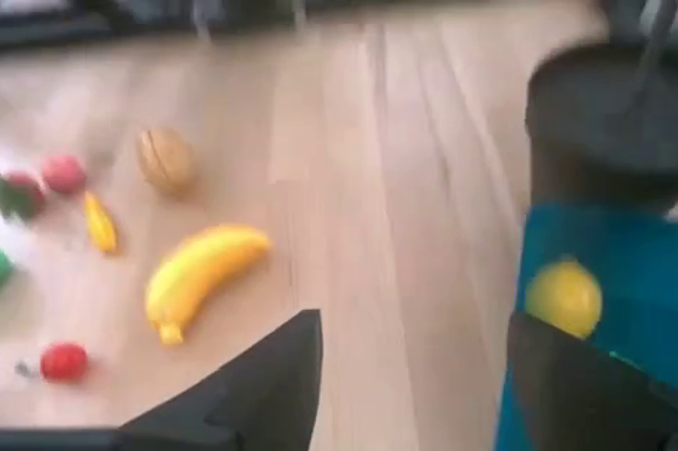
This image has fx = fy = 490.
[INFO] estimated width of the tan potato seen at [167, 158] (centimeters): 4.2
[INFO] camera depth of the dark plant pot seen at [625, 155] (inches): 10.2
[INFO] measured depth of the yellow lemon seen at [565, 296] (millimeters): 271
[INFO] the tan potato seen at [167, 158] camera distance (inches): 14.9
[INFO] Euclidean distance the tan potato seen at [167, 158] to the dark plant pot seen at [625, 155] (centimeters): 31.9
